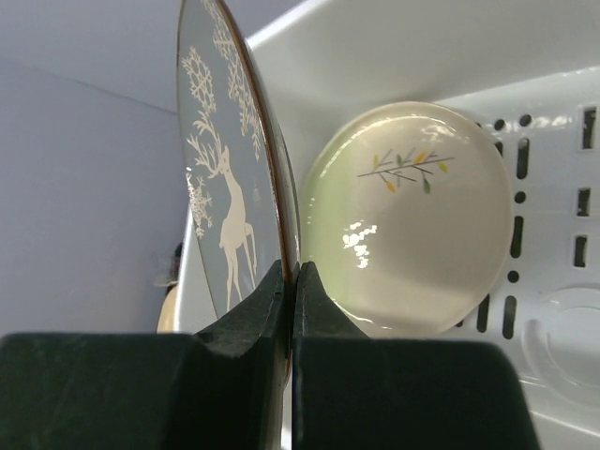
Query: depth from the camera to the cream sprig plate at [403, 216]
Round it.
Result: 32 cm
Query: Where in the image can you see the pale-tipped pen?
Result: No pale-tipped pen visible
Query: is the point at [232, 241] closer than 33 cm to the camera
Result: Yes
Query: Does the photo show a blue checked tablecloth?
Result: No
